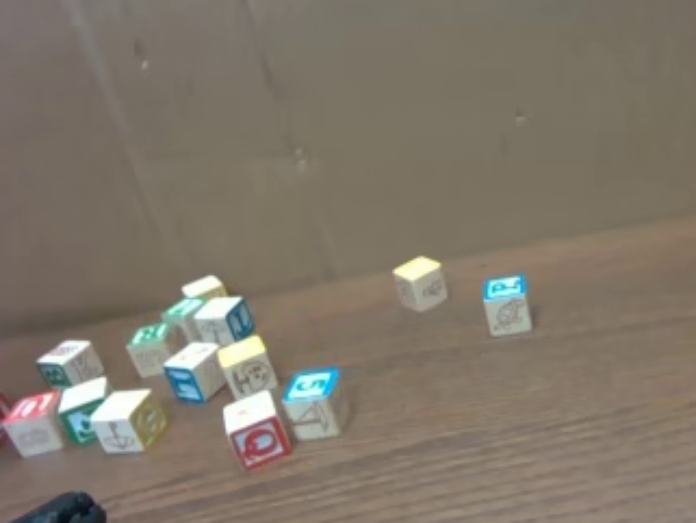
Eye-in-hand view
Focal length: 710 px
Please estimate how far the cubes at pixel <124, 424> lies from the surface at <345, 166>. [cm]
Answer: approximately 26.8 cm
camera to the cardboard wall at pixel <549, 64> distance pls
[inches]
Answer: approximately 21.2 in
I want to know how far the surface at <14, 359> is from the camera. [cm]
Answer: approximately 70.8 cm
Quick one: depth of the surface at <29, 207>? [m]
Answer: approximately 0.696 m
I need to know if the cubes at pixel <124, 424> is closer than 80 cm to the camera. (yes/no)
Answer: yes
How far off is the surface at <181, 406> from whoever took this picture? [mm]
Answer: approximately 530 mm
